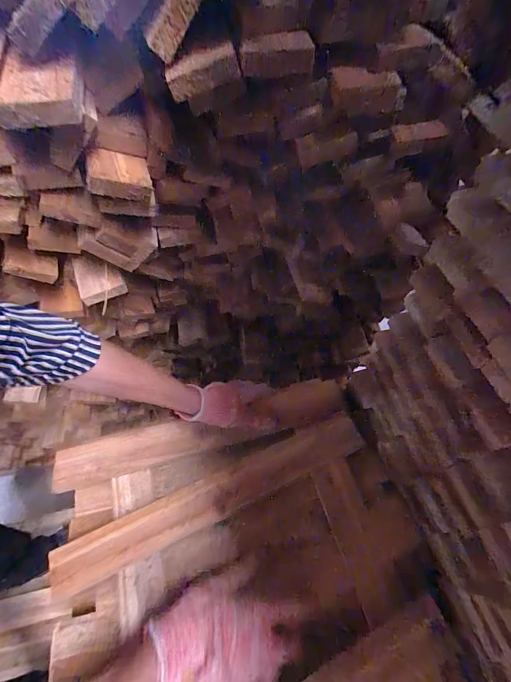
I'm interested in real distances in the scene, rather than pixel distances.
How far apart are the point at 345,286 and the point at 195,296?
0.285m

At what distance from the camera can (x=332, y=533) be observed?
0.484 meters

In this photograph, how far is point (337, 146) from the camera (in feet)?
1.233

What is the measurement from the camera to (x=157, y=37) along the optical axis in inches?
10.45

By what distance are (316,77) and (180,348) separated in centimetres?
54.8

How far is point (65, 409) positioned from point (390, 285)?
87.0 centimetres

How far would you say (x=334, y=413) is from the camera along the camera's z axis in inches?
22.02

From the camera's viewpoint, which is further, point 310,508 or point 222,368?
point 222,368

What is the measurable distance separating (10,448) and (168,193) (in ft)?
3.546

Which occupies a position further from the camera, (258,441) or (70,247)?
(258,441)

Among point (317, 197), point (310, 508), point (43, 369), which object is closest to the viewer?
point (43, 369)

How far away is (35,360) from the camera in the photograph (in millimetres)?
306

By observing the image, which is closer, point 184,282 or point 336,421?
point 336,421

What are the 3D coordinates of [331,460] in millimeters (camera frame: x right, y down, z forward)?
(124, 192, 532)

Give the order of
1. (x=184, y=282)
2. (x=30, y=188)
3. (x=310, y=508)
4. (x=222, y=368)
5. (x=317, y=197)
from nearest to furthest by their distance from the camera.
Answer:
(x=30, y=188) → (x=317, y=197) → (x=310, y=508) → (x=184, y=282) → (x=222, y=368)

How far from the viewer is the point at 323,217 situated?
1.603 ft

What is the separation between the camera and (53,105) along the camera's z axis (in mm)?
259

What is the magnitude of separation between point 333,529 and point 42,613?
76.5 cm

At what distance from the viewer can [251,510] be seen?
1.620 feet

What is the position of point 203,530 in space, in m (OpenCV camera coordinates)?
(-0.077, 0.279, 0.485)

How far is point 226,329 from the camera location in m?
0.703

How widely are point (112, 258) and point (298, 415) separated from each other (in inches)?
14.67

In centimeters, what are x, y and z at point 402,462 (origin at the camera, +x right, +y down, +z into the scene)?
(21.5, 17.8, 48.3)
